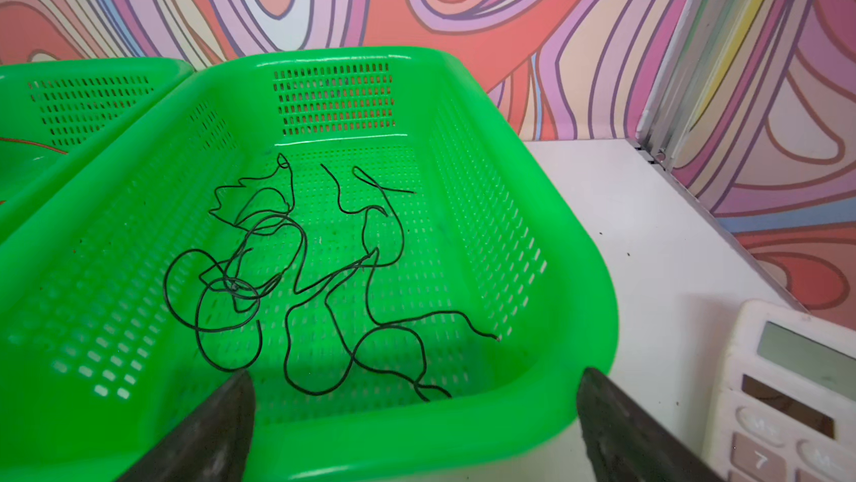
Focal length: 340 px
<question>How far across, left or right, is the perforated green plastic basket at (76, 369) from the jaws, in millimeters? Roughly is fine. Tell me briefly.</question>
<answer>Probably 163 mm left.</answer>
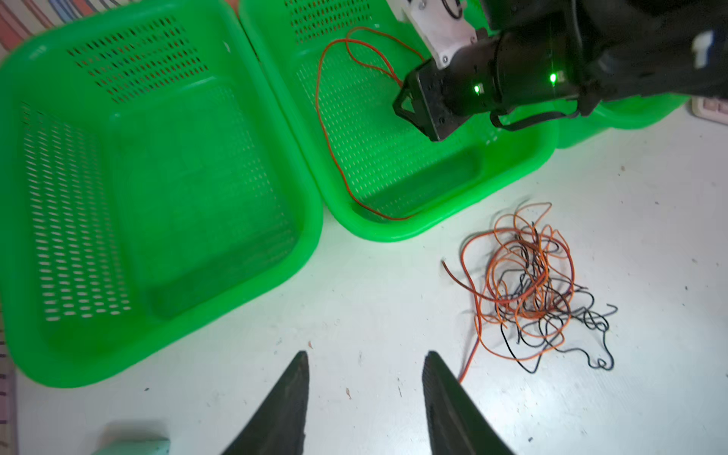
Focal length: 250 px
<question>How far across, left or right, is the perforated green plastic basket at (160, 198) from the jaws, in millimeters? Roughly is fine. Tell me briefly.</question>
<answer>Probably 266 mm left.</answer>
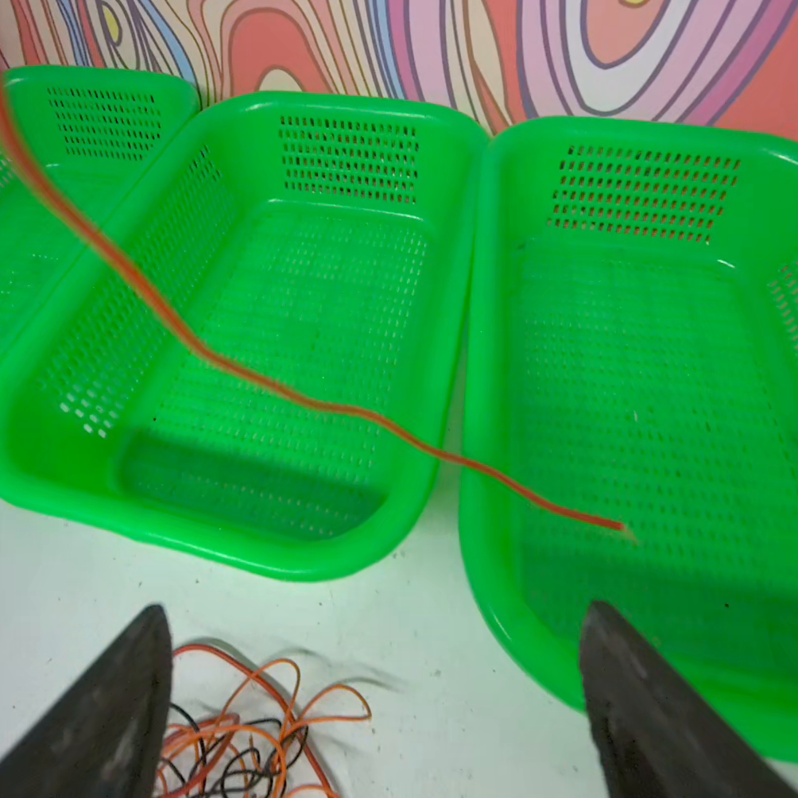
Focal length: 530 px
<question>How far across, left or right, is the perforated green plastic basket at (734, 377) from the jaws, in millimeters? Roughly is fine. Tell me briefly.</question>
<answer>Probably 267 mm right.</answer>
